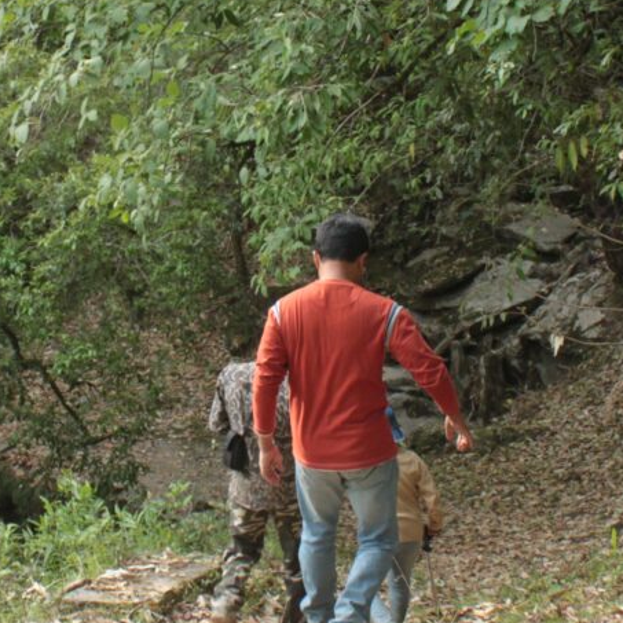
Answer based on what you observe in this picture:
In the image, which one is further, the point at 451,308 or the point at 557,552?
the point at 451,308

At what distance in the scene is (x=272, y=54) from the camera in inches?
276

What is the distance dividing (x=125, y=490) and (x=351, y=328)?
840 cm

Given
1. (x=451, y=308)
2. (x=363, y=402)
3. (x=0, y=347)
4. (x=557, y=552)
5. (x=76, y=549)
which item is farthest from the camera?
(x=451, y=308)

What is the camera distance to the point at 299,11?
7185 millimetres

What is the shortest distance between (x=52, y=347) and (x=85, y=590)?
21.6 ft

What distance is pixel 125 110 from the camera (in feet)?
39.7

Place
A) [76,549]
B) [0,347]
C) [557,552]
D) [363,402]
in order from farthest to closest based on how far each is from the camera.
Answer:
[0,347] → [557,552] → [76,549] → [363,402]

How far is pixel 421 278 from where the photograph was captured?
16.7m

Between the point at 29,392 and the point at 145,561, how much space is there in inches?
256

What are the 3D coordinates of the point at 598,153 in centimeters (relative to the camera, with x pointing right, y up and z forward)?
(194, 107, 884)

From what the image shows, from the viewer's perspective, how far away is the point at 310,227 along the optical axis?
8.52m

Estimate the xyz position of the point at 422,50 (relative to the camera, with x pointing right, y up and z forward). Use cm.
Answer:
(71, 167, 830)

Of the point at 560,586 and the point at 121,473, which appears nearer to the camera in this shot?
the point at 560,586

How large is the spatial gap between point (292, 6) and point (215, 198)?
518 centimetres

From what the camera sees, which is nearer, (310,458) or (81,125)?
(310,458)

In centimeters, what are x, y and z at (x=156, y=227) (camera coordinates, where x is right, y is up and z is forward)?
(-143, 77, 1189)

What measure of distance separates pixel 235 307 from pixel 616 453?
188 inches

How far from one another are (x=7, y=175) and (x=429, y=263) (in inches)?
242

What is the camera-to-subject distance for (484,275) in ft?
53.4

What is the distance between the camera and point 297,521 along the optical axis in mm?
6593

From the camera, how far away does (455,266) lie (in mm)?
16544

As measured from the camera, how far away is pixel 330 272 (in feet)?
18.3
